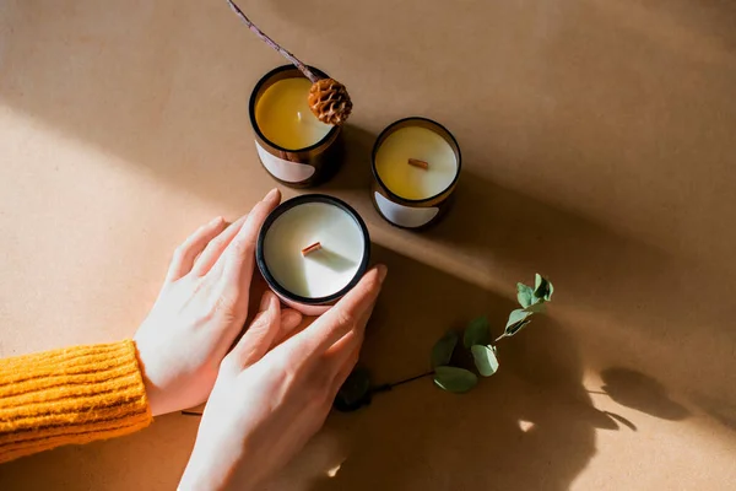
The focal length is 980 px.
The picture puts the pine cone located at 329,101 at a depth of 0.691 m.
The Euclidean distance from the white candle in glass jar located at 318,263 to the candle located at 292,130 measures 0.105 m.
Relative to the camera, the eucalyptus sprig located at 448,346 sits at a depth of 0.756 m.
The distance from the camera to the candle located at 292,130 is 0.750 m.
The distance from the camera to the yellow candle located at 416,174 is 0.748 m.
